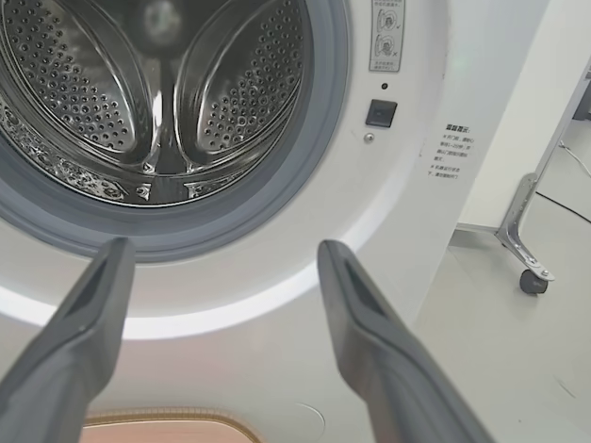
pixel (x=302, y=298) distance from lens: 43.9 cm.
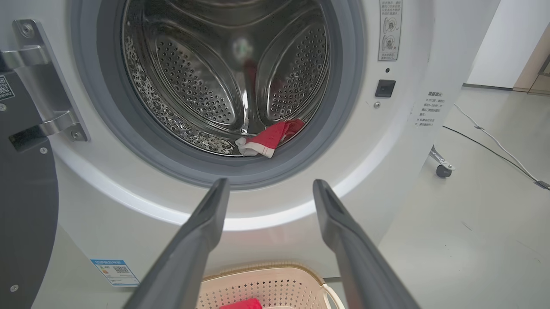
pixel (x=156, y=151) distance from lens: 29.5 cm.
